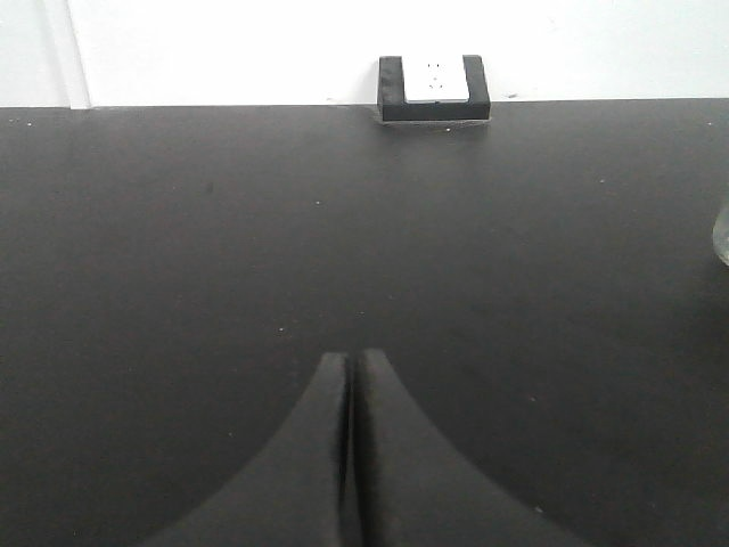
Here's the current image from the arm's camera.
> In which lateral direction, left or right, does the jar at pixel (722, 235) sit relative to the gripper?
Right.
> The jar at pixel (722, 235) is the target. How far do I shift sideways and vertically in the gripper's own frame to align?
Right: 28.7 centimetres and down: 7.6 centimetres.
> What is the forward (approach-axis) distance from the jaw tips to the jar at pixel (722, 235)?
Approximately 29.3 centimetres.
